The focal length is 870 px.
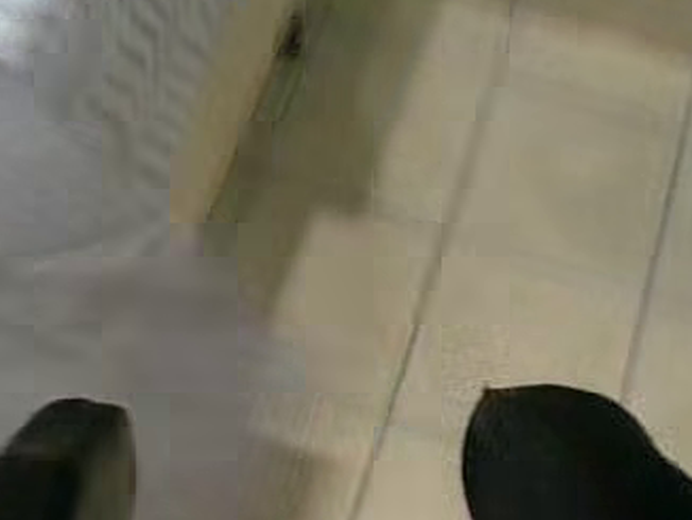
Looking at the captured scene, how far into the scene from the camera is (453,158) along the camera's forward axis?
0.894m

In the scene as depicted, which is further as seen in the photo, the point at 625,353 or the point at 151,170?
the point at 625,353

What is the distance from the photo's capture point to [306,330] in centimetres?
80.8

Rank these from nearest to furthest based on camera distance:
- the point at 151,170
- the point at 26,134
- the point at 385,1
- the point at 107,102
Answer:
the point at 26,134 < the point at 107,102 < the point at 151,170 < the point at 385,1

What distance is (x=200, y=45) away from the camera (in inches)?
21.40

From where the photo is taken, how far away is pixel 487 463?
0.097 meters

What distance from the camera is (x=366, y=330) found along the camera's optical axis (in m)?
0.815

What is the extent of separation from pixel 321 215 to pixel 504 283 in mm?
187

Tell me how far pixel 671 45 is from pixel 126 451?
95.6 cm

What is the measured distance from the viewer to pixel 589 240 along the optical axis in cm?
87.8

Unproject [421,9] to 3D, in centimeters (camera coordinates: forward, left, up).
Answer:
(95.6, -7.7, 26.2)

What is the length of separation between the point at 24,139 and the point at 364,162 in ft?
1.843

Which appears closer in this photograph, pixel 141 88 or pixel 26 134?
pixel 26 134

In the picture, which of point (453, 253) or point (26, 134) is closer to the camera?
point (26, 134)

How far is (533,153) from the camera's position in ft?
2.973

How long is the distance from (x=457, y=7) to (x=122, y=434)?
3.022 ft

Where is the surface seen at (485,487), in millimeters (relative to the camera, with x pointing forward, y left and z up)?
(98, -16, -26)

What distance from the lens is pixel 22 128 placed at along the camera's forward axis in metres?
0.339

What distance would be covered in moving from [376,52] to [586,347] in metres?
0.369

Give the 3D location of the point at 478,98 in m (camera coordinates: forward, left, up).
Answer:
(0.924, -0.133, 0.163)

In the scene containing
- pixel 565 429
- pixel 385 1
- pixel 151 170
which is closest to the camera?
pixel 565 429

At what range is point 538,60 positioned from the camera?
3.116 ft

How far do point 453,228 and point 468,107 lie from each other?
136mm
